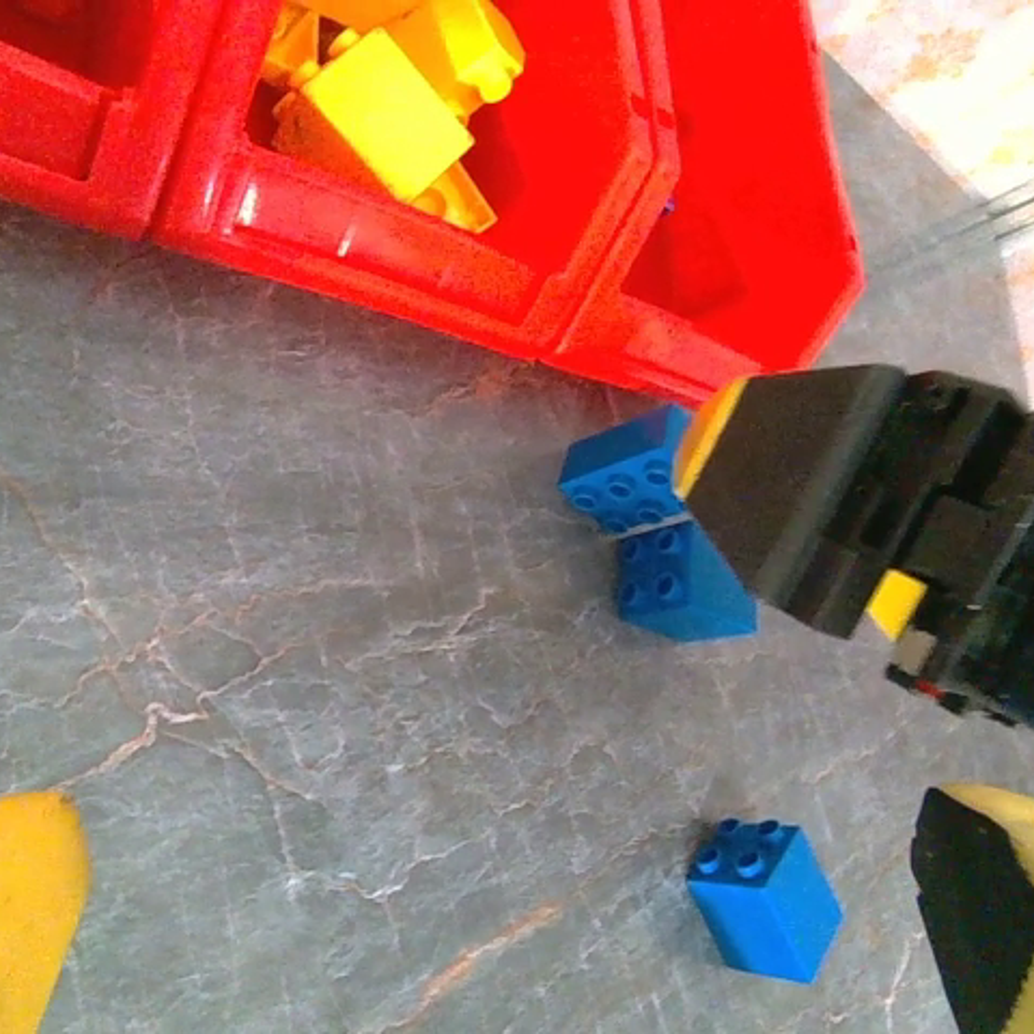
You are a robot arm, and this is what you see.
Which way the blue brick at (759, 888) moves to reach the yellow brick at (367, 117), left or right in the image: left.
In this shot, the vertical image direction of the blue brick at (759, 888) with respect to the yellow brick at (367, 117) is down.
